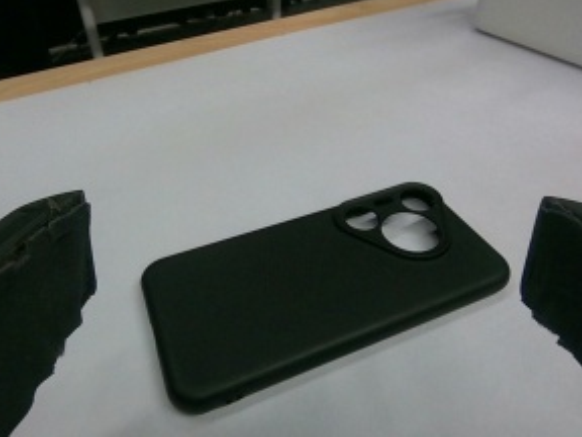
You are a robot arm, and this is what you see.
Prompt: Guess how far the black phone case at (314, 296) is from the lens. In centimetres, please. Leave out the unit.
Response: 19.5

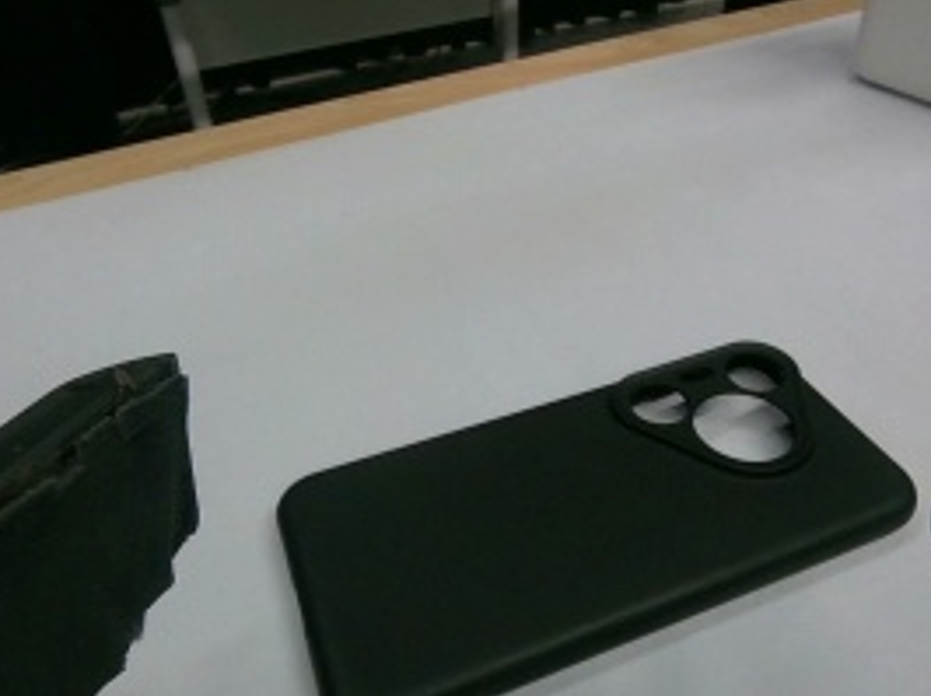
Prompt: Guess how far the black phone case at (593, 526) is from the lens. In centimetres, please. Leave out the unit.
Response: 19.7

